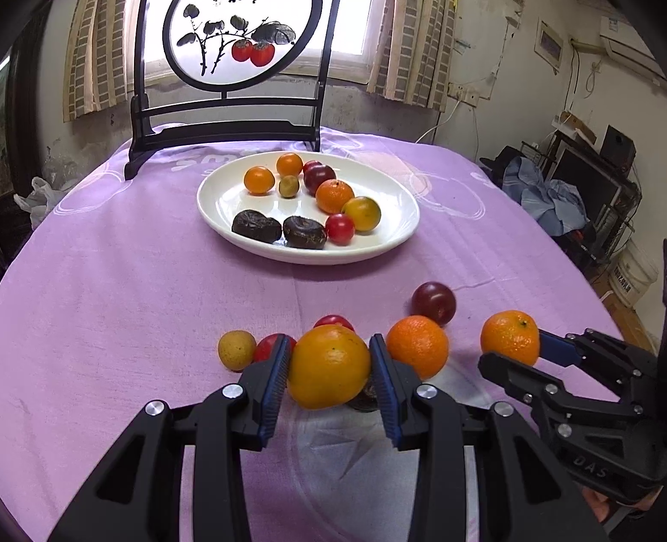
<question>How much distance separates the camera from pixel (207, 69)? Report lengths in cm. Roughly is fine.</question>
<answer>32 cm</answer>
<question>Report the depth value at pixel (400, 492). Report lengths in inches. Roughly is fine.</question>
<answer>4 in</answer>
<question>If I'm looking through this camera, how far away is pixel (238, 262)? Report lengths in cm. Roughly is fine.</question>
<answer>23 cm</answer>
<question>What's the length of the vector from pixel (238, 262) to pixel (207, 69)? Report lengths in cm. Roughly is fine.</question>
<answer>38 cm</answer>
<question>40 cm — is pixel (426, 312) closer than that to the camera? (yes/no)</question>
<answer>yes</answer>
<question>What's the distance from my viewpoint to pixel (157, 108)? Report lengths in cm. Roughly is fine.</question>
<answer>33 cm</answer>
